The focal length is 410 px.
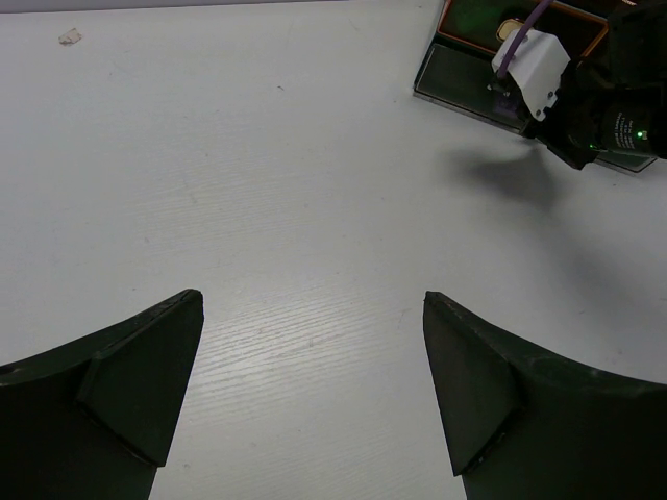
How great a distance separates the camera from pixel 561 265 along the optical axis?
469 millimetres

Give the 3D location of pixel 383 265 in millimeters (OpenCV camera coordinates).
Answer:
(60, 12, 432)

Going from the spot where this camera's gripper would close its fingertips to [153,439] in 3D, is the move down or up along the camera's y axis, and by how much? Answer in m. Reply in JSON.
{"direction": "down", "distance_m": 0.033}

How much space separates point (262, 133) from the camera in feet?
1.59

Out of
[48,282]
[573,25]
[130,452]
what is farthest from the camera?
[573,25]

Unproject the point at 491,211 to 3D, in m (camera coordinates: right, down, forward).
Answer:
(0.198, -0.050, 0.487)

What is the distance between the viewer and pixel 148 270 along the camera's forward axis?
1.279ft

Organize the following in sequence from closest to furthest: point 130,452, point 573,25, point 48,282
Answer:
1. point 130,452
2. point 48,282
3. point 573,25

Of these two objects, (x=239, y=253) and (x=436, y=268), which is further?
(x=436, y=268)

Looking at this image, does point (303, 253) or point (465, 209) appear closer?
point (303, 253)

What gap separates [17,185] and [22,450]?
44.3 centimetres

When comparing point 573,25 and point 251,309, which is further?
point 573,25

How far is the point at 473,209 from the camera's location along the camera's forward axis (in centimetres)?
48.3

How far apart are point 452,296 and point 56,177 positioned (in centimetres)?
42.9

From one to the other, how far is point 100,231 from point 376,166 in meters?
0.31

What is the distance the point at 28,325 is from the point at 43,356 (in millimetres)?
334

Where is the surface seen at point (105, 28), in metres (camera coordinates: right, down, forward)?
(-0.281, -0.289, 0.518)

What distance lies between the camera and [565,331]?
16.99 inches

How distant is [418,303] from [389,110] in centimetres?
26.4

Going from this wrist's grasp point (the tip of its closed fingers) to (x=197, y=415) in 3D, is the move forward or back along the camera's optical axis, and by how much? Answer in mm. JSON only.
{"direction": "forward", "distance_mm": 193}

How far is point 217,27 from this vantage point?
0.55 metres

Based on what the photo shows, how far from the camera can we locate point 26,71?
1.541ft

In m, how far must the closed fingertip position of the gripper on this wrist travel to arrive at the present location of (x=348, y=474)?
0.26

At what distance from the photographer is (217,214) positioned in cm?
42.8

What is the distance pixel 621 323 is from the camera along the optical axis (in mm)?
447

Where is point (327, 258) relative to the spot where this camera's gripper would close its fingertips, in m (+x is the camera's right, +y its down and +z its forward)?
(0.008, -0.012, 0.276)
